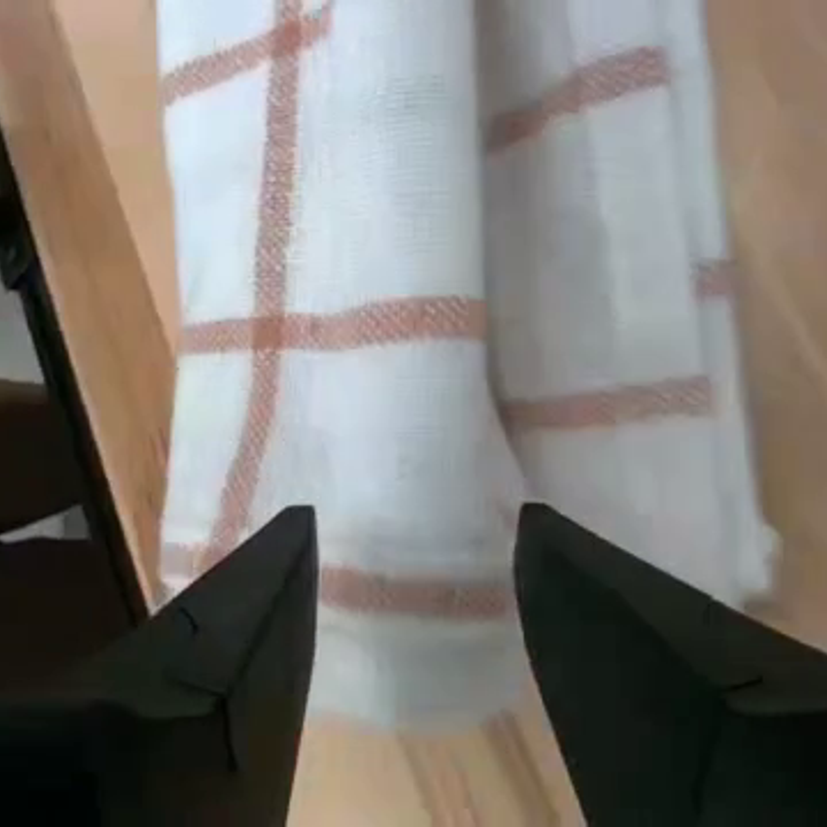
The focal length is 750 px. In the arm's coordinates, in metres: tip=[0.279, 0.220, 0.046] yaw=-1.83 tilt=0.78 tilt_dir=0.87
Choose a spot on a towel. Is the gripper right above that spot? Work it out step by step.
Towel: at (458, 336)
Going straight down, the gripper lands at: (574, 502)
Error right in the picture ≈ -0.009 m
Error up in the picture ≈ 0.032 m
Picture right, in the arm's axes = (cos(yaw), sin(yaw)) = (cos(-1.83), sin(-1.83)) = (-0.256, -0.967)
Picture up, in the arm's axes = (-sin(yaw), cos(yaw)) = (0.967, -0.256)
Move = error right · picture right + error up · picture up = -0.009 · (-0.256, -0.967) + 0.032 · (0.967, -0.256) = (0.033, 0.001) m
New position = tip + move = (0.279, 0.220) + (0.033, 0.001) = (0.312, 0.221) m
Distance to move = √(0.033² + 0.001²) = 0.033 m
Lined up (within 0.02 m)? 0.033 ≥ 0.02, so no
